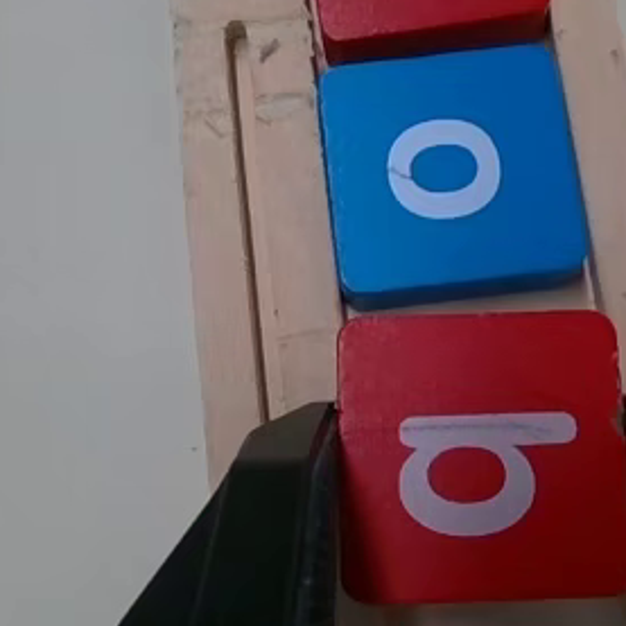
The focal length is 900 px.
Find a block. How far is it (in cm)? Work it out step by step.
Position in the image: (482, 446)
Opposite edges: (481, 316), (490, 600)
Size in the image = √((490 − 481)² + (600 − 316)²) = 284 px
Physical size ≈ 3.0 cm
Distance from the camera = focal length × physical size / size in the image = 900 × 3.0 / 284 = 9.5 cm
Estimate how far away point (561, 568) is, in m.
0.091
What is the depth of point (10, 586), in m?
0.117
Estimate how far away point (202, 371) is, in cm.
11.5
